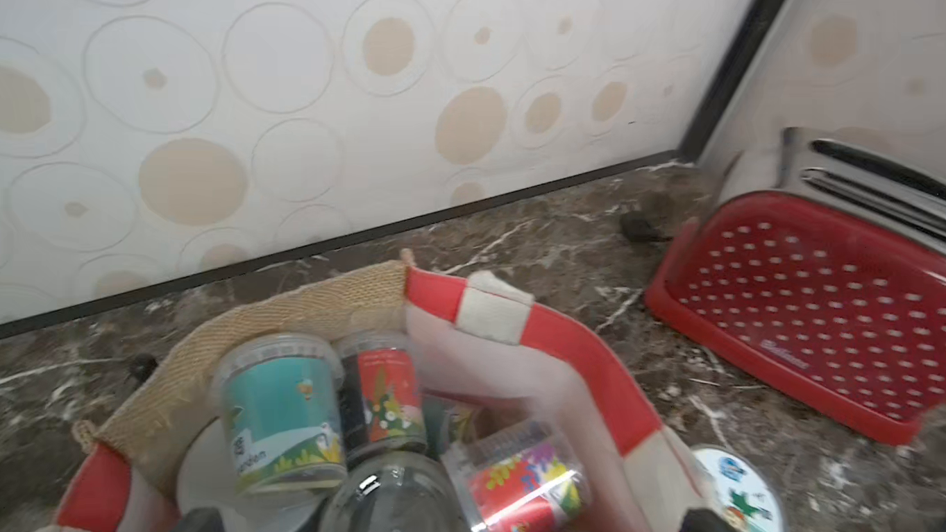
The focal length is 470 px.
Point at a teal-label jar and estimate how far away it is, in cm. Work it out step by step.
Pixel: (281, 417)
Edges: (221, 417), (338, 409)
Span in pixels = √((338 - 221)² + (417 - 409)²) = 117 px
Real span ≈ 5.6 cm
Depth = focal length × real span / span in pixels = 470 × 5.6 / 117 = 22.5 cm
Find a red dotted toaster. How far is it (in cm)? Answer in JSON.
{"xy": [836, 317], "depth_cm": 42.6}
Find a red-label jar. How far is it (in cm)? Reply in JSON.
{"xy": [385, 393], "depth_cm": 27.8}
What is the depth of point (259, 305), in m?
0.240
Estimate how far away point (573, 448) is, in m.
0.270
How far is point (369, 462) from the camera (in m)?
0.263
